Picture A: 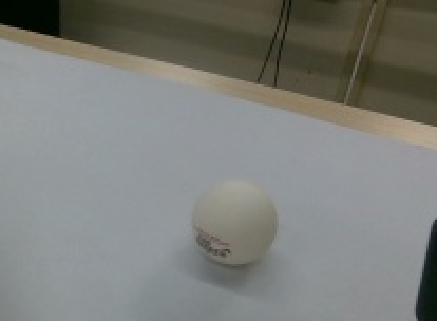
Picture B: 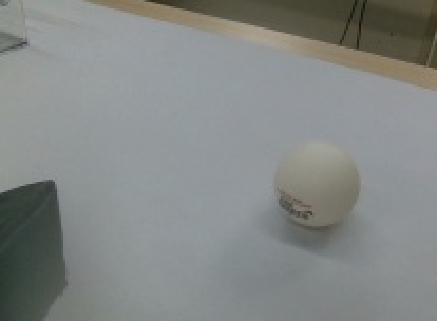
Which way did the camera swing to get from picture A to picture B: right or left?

left

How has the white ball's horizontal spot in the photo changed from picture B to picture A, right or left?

left

